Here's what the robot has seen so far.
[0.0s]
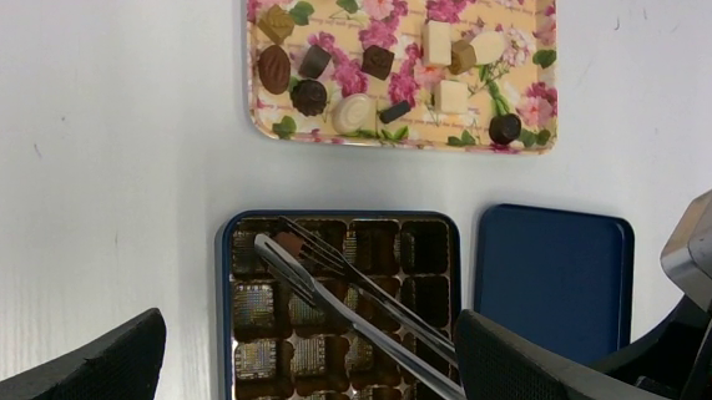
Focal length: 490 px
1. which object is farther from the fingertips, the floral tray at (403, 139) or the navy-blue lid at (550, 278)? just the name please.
the navy-blue lid
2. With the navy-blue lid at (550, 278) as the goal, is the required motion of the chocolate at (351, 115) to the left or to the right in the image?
right
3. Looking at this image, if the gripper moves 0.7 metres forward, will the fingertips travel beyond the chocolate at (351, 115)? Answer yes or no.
yes
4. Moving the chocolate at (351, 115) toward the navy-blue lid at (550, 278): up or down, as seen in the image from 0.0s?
down
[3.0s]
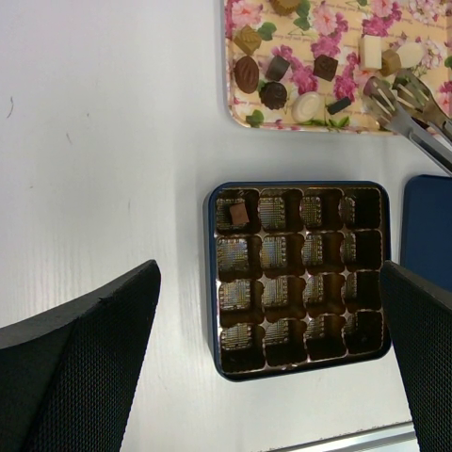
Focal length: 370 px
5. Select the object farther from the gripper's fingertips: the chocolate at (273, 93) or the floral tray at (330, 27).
the floral tray
